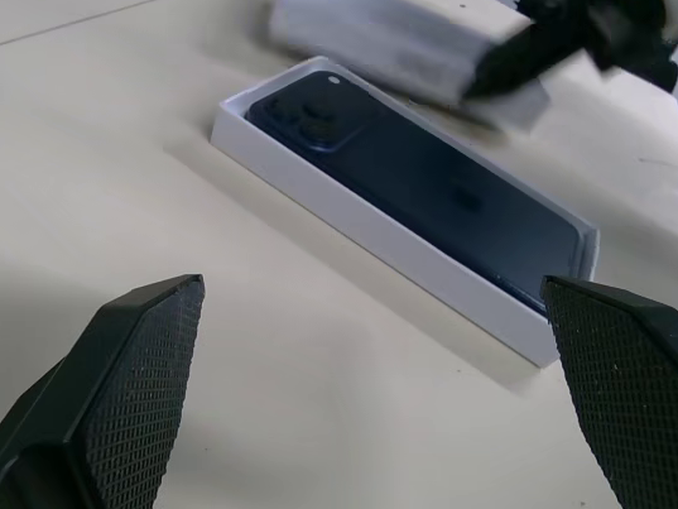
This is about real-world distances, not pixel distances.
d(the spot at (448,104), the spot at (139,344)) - 301 millimetres
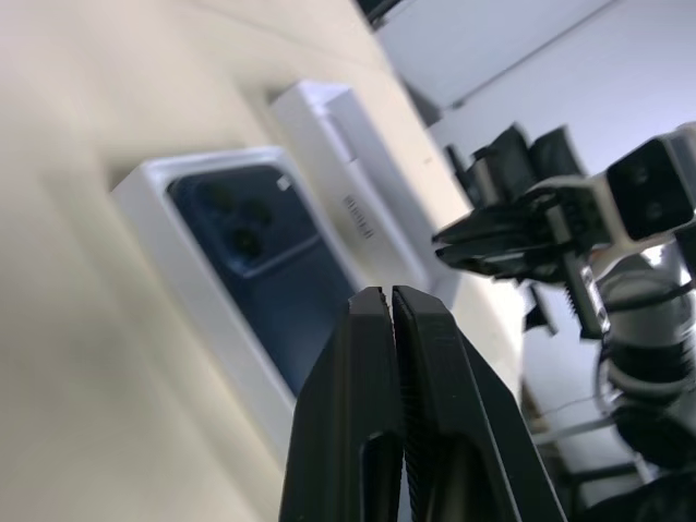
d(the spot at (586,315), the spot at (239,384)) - 167 millimetres
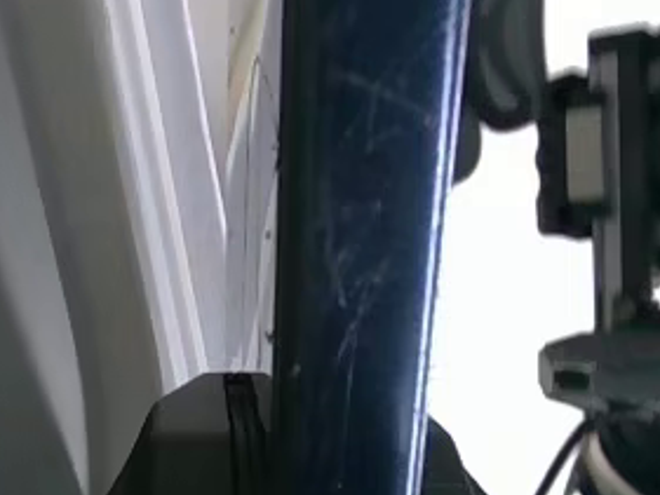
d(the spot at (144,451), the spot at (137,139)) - 43 millimetres
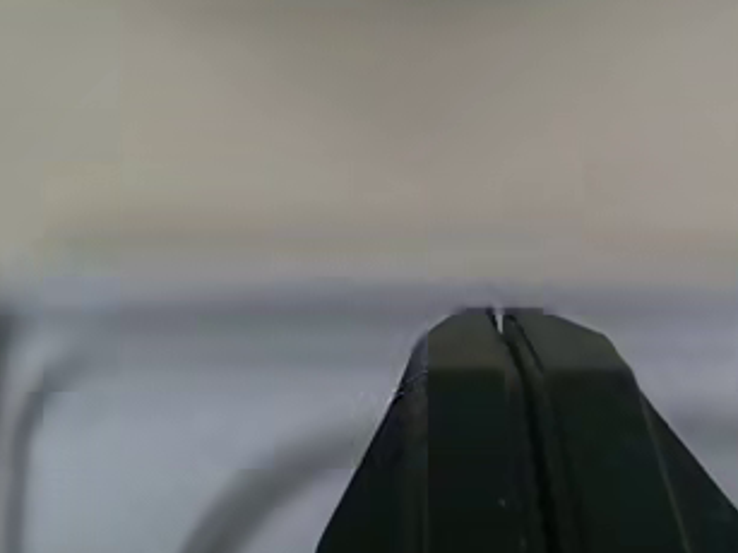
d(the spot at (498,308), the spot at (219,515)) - 56 millimetres
